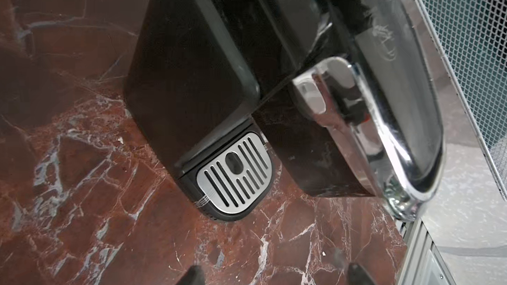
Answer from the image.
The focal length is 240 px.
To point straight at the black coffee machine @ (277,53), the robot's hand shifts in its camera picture up.
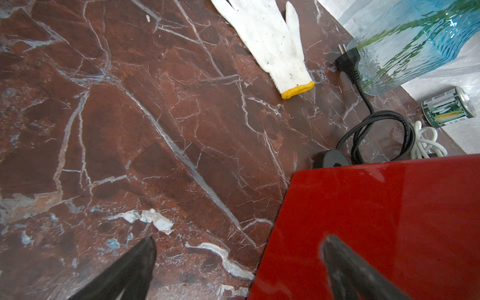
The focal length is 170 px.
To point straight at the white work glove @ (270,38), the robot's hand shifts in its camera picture up.
